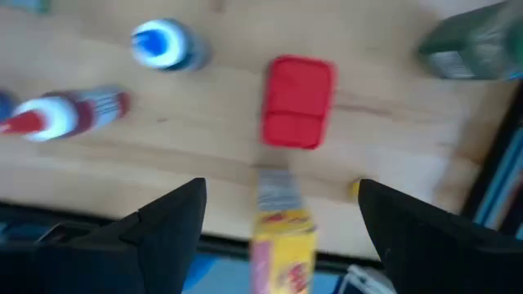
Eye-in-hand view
Going sideways from the right border of the picture to the blue bottle located at (169, 48), would the path cross the red lid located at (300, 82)'s horizontal position? Yes
Would a coin placed midway between the blue bottle located at (169, 48) and the red lid be on the right of the red lid in the photo? No
